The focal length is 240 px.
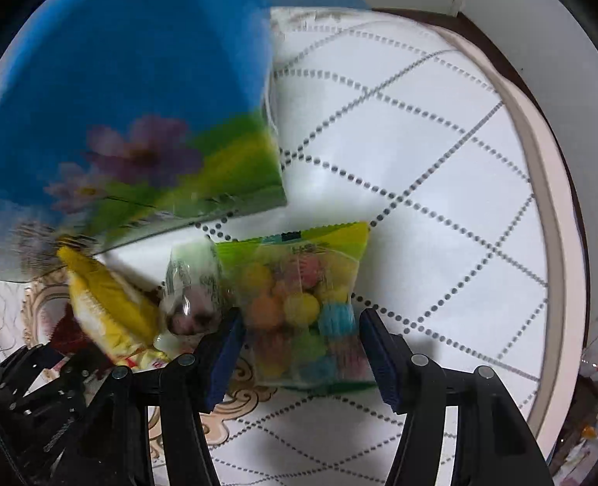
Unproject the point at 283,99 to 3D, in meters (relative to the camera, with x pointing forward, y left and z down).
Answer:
(0.116, 0.009, -0.079)

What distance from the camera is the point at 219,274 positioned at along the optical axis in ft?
0.362

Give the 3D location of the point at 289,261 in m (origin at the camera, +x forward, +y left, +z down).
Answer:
(0.103, 0.004, 0.008)

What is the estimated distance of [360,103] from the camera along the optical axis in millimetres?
109

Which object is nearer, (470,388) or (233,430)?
(470,388)

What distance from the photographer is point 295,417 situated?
0.109 metres

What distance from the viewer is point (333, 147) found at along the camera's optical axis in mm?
110

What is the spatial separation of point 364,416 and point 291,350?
62 mm

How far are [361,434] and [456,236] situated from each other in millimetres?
120

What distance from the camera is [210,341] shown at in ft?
0.278

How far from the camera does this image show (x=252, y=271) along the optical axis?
106mm

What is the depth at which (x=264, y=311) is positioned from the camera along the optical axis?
10.2 cm

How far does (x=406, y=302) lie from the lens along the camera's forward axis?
0.328 feet

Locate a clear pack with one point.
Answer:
[190, 290]

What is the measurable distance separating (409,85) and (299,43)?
7.7 cm

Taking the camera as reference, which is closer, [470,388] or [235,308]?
[470,388]

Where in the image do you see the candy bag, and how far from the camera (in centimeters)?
(303, 306), 9.9 centimeters

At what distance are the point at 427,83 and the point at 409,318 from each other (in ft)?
0.433

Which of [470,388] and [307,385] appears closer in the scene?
[470,388]
